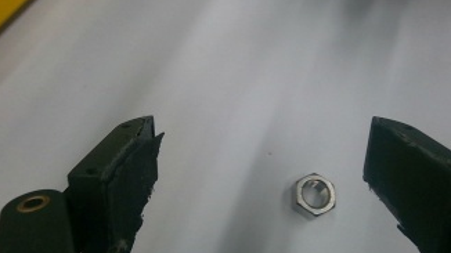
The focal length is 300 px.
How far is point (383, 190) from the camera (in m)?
0.092
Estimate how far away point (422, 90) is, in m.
0.204
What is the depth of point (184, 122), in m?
0.186
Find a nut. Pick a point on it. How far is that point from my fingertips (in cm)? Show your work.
Where the fingertips would meet: at (260, 136), depth: about 11.4 cm
Nut: at (316, 188), depth: about 16.6 cm
Ahead = object depth - fingertip depth = 16.6 - 11.4 = 5.2 cm
Right of the fingertips: about 3.5 cm
Down from the fingertips: about 3.3 cm
Straight-line distance = sqrt(ahead^2 + right^2 + down^2) = sqrt(5.2^2 + 3.5^2 + 3.3^2) = 7.1 cm
